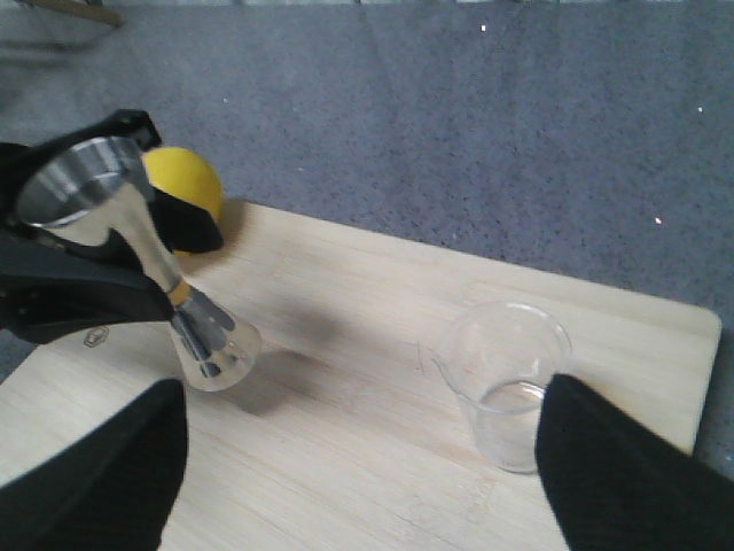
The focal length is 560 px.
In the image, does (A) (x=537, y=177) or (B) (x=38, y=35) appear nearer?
(A) (x=537, y=177)

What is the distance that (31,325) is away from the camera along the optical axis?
0.720 ft

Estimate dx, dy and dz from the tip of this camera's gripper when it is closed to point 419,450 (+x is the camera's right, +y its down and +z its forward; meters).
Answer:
(0.022, 0.055, 0.144)

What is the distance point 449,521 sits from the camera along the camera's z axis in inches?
9.32

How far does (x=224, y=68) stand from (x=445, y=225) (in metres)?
0.398

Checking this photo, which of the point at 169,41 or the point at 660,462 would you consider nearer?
the point at 660,462

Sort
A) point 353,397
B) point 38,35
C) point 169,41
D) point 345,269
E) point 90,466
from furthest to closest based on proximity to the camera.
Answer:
1. point 38,35
2. point 169,41
3. point 345,269
4. point 353,397
5. point 90,466

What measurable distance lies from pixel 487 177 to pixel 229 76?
0.363 metres

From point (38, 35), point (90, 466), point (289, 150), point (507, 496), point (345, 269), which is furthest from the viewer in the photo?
point (38, 35)

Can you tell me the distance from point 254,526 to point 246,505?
0.011 meters

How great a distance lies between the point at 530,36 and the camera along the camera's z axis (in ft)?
1.677

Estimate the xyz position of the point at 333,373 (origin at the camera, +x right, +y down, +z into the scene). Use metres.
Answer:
(-0.021, 0.060, 0.304)

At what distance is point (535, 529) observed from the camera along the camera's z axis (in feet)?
0.740

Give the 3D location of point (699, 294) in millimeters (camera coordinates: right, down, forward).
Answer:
(169, 16, 293)

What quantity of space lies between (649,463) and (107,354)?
0.346 meters

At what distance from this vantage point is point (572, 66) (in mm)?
462

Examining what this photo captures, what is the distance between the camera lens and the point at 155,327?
36.1 centimetres

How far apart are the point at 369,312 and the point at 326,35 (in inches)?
16.55

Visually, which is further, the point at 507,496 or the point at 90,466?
the point at 507,496

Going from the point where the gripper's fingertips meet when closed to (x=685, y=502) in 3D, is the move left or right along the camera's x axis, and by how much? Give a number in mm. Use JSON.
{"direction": "right", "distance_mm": 39}

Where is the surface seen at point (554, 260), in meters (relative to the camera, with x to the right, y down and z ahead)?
(0.109, -0.002, 0.334)

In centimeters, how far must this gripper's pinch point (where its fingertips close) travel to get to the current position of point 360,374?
18.3

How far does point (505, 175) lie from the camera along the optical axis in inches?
15.62

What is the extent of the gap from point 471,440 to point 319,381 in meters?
0.089

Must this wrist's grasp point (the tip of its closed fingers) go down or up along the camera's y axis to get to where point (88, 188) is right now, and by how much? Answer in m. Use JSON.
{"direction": "up", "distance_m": 0.059}

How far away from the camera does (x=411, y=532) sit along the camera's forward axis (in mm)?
238

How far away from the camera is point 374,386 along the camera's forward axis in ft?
0.955
